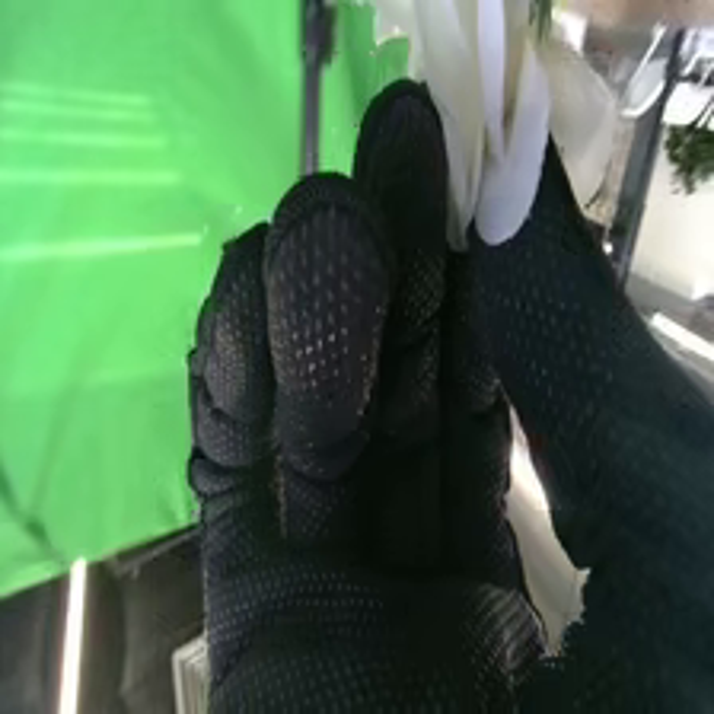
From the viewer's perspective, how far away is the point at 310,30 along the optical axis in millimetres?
348

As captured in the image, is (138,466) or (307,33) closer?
(307,33)

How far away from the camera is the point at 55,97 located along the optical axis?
2.781ft

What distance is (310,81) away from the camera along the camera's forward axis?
1.191 feet

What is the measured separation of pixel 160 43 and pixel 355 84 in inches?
23.91

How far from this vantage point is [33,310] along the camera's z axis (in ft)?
2.904

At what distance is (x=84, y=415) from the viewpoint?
0.971m

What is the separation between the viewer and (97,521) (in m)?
1.022

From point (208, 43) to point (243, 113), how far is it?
13.8cm

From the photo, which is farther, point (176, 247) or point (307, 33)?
point (176, 247)

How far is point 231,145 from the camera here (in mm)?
1078

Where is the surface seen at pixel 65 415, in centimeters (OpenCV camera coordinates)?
(-78.3, 9.2, 94.6)

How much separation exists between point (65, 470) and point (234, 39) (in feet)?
2.662

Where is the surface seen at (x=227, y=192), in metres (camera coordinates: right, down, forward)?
(-0.405, -0.278, 1.097)

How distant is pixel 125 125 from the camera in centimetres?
92.0

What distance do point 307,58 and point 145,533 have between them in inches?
42.40

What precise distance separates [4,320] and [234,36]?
2.290 ft

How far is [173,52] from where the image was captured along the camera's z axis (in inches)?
37.23

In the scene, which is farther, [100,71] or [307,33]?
[100,71]

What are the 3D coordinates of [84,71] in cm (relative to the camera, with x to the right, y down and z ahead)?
(-66.9, -38.6, 86.5)

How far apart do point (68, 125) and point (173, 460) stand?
1.909 feet
